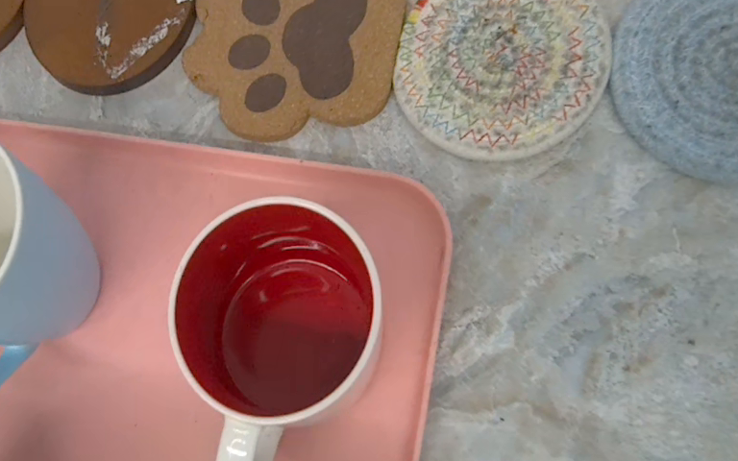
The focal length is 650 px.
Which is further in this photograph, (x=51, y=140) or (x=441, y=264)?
(x=51, y=140)

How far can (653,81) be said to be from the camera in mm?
359

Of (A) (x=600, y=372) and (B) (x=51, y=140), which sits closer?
(A) (x=600, y=372)

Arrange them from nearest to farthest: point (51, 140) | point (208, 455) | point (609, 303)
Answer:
point (208, 455) < point (609, 303) < point (51, 140)

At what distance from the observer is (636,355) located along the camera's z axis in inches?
12.82

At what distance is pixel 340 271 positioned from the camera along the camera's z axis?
1.026ft

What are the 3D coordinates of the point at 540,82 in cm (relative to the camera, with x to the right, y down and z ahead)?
(8.2, -6.9, 36.2)

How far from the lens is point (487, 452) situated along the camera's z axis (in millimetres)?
314

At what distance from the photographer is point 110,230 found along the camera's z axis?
349 mm

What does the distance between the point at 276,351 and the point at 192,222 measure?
0.085m

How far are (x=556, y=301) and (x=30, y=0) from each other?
352 millimetres

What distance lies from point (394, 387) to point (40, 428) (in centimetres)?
18.9

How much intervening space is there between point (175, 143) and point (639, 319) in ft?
0.817

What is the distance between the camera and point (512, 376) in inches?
12.74

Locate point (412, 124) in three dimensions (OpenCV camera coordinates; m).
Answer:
(0.019, -0.052, 0.365)

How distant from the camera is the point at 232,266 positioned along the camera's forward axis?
0.956 feet

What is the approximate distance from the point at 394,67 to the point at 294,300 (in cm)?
13.3

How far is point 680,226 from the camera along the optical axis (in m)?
0.343

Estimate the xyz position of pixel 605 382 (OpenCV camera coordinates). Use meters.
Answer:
(0.106, 0.068, 0.322)

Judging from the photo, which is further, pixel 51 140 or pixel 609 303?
pixel 51 140

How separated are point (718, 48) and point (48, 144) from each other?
359 millimetres

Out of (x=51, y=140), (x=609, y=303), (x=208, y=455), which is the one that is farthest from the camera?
(x=51, y=140)

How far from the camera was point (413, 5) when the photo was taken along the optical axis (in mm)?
387
